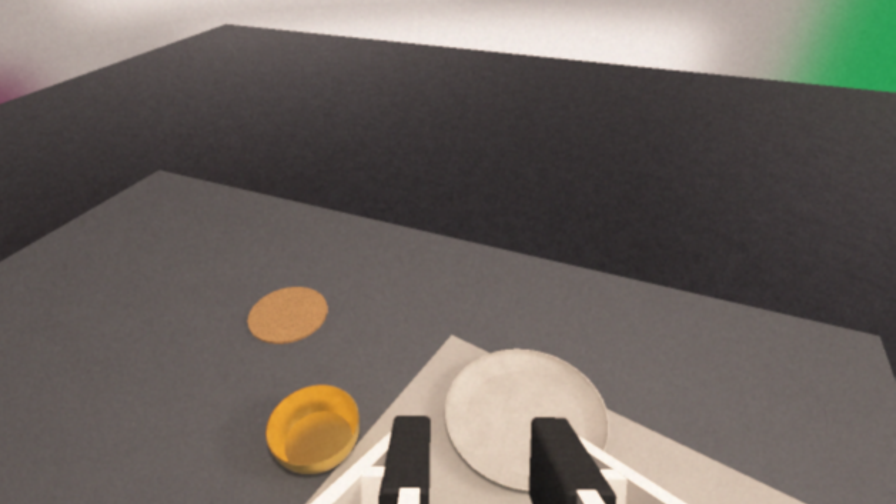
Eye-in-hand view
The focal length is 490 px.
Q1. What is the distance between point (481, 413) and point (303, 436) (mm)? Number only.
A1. 185

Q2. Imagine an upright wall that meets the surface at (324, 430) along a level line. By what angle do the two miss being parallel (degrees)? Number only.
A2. 90

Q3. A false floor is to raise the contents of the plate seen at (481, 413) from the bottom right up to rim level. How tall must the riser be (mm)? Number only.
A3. 12

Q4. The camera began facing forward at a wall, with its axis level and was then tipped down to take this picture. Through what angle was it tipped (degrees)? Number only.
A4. 38

